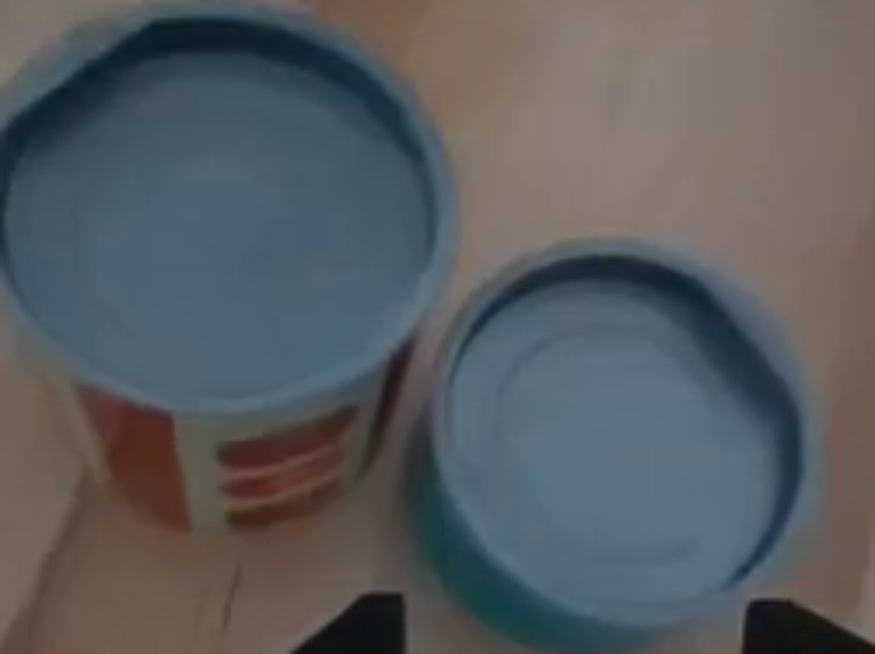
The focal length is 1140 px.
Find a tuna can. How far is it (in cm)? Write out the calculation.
Pixel: (614, 459)
Opposite edges: (563, 652), (678, 256)
Size in the image = √((678 - 563)² + (652 - 256)²) = 412 px
Physical size ≈ 7.0 cm
Depth = focal length × physical size / size in the image = 1140 × 7.0 / 412 = 19.4 cm
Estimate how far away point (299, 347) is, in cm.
15.6
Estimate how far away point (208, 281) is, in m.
0.158
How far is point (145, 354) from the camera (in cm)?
15.1
